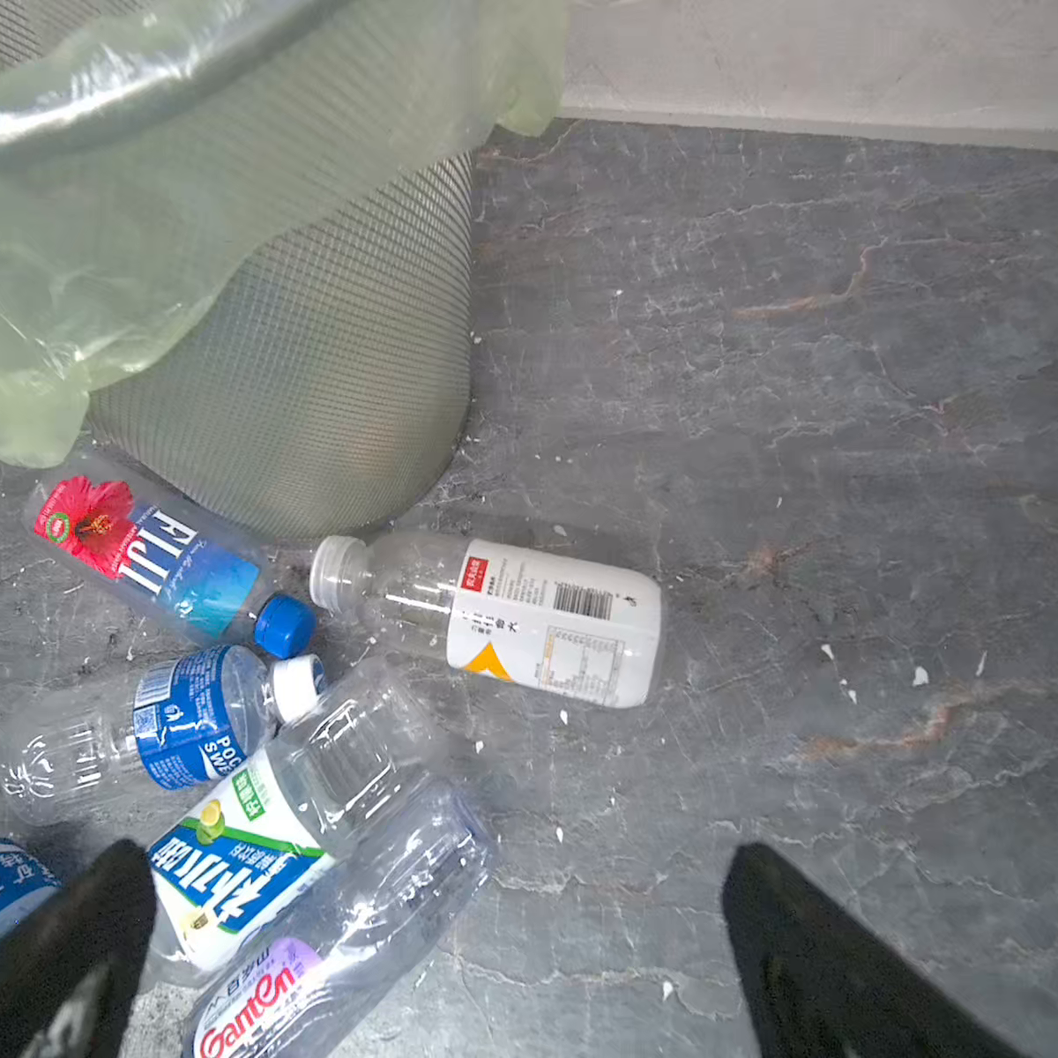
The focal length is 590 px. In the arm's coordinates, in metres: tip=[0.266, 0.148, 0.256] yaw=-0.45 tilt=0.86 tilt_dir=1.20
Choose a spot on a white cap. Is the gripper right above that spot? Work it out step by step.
White cap: at (299, 677)
Where the gripper would land: (491, 815)
Offset right in the image ≈ -0.100 m
Offset up in the image ≈ 0.063 m
Image right, in the arm's axes = (cos(yaw), sin(yaw)) = (cos(-0.45), sin(-0.45)) = (0.900, -0.435)
Image up, in the arm's axes = (-sin(yaw), cos(yaw)) = (0.435, 0.900)
Move = offset right × image right + offset up × image up = -0.100 × (0.900, -0.435) + 0.063 × (0.435, 0.900) = (-0.063, 0.100) m
New position = tip + move = (0.266, 0.148) + (-0.063, 0.100) = (0.203, 0.248) m
Length of the move = √((-0.063)² + 0.100²) = 0.118 m
Lined up (within 0.02 m)? 0.118 ≥ 0.02, so no
